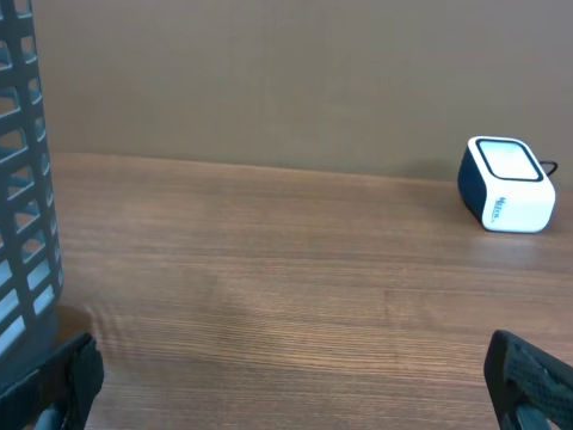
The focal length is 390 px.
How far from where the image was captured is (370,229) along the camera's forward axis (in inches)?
18.40

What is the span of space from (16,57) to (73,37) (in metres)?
0.422

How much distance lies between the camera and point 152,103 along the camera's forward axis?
0.602m

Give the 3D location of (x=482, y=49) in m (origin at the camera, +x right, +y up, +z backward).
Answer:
(0.277, 0.233, -0.536)

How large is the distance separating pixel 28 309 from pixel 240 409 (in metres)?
0.154

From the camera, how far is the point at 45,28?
0.556m

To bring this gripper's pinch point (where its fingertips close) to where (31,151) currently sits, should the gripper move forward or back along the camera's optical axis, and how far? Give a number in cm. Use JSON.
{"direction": "forward", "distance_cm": 14.0}

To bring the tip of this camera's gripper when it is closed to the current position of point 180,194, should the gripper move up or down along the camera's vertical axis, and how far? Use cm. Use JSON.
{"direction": "up", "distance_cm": 6.2}

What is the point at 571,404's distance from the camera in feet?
0.213

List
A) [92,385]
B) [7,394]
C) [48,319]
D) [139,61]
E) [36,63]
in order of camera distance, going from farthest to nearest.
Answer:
[139,61] > [48,319] > [36,63] > [92,385] > [7,394]

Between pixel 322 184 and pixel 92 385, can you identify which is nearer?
pixel 92 385

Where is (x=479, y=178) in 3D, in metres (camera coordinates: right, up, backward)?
(0.249, 0.047, -0.492)

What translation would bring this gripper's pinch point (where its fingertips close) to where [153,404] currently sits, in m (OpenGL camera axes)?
(-0.091, -0.093, -0.165)

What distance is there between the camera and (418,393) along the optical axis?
276 mm

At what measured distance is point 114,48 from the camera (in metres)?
0.565

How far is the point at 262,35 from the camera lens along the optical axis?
54.5cm

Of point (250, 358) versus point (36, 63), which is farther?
point (250, 358)

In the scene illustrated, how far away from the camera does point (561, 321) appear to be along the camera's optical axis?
0.345 m

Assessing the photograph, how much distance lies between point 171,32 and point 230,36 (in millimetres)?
85

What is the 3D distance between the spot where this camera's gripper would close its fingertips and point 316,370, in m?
0.212

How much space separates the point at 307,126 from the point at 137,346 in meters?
0.415

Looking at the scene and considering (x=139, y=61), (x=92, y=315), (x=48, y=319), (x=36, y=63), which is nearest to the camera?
(x=36, y=63)

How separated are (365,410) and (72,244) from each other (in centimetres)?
33.6

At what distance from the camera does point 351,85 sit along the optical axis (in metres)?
0.571

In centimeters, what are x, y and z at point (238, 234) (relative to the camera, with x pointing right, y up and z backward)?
(-5.5, -2.3, -44.6)

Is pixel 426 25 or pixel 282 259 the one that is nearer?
pixel 282 259

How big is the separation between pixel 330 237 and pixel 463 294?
154 millimetres
